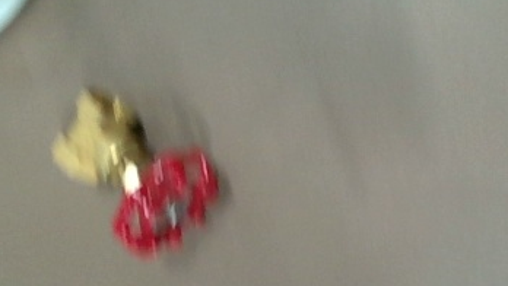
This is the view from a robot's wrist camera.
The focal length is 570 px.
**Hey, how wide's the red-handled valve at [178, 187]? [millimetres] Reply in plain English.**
To grasp the red-handled valve at [178, 187], the gripper must open about 48mm.

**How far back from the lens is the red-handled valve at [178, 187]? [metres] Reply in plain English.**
Seen from the camera, the red-handled valve at [178, 187] lies at a depth of 0.229m.

